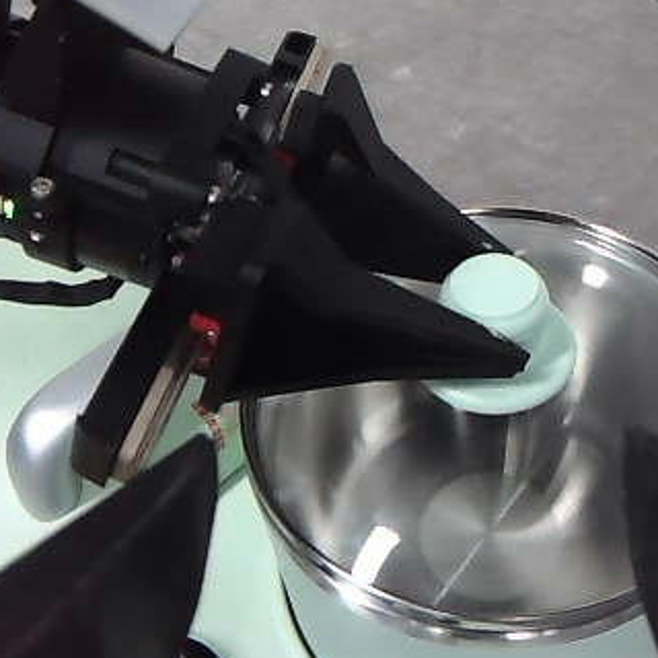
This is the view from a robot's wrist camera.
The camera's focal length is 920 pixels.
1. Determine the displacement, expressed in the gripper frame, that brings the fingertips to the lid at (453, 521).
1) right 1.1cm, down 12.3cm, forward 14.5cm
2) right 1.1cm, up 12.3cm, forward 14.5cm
1)
